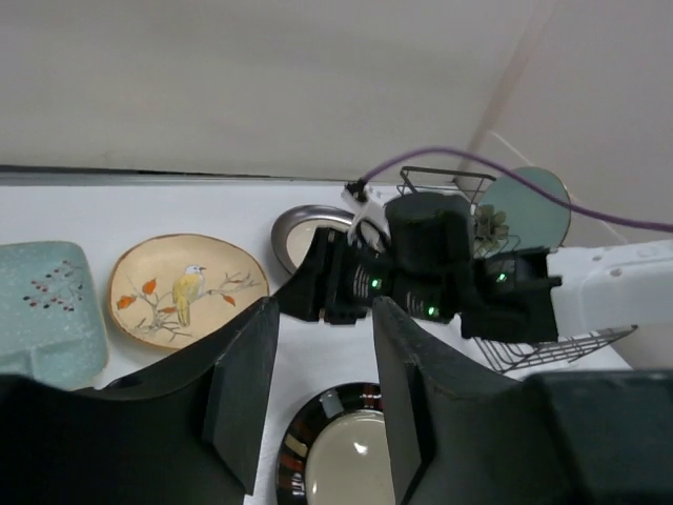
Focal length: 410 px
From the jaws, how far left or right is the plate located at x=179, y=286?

204 mm to the left

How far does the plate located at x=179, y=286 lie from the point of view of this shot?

About 538 mm

